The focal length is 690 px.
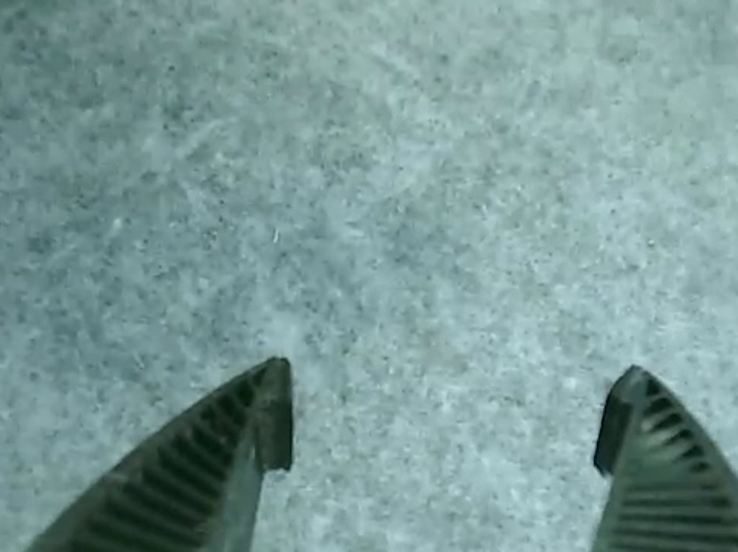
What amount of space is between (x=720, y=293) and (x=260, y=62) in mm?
130

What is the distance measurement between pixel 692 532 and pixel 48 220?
0.447 ft

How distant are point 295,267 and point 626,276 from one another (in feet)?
0.274

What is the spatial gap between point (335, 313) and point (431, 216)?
0.034 metres

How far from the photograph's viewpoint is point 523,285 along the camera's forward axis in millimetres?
171

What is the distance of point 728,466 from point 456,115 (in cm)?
10.4

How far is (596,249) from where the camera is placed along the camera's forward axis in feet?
0.577

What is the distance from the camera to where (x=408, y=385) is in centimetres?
16.4

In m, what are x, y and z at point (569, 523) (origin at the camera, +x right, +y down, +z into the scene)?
(0.047, 0.058, 0.168)

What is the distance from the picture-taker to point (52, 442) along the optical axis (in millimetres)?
148

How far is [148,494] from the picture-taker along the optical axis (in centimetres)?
9.1

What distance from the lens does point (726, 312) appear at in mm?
181

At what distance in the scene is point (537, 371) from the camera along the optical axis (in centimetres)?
17.0

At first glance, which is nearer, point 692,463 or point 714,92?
point 692,463

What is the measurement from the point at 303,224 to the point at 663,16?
11.4 centimetres

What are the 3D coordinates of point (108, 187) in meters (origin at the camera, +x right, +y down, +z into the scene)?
(-0.060, -0.020, 0.156)

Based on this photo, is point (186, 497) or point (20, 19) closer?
point (186, 497)

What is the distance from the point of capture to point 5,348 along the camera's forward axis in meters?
0.149

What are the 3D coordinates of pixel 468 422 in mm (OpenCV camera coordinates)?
(23, 34, 166)

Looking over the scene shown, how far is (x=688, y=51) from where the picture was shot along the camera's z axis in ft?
0.613

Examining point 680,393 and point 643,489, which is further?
point 680,393
